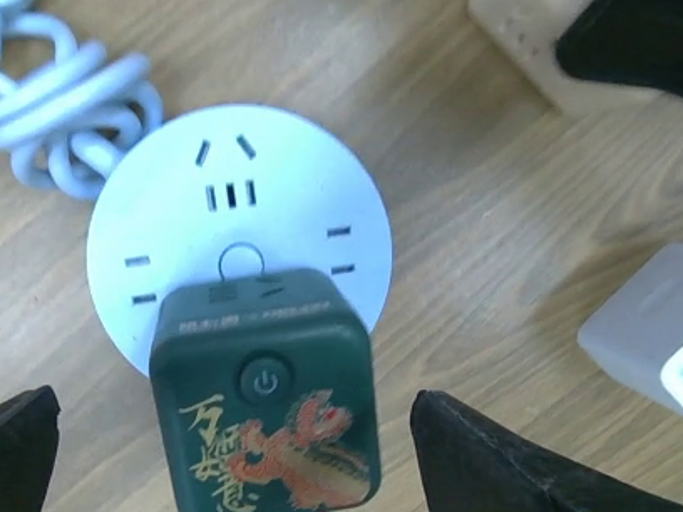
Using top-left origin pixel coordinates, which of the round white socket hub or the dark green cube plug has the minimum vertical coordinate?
the round white socket hub

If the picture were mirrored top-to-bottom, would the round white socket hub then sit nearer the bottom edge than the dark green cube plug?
yes

